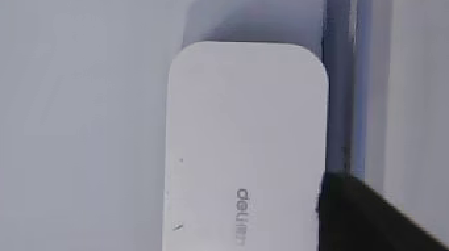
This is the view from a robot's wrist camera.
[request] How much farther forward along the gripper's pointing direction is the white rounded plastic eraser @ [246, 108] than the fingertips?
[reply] 11.7 cm
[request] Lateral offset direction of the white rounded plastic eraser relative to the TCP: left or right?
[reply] right
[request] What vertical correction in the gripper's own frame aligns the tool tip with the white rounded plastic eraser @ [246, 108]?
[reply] down by 3.7 cm
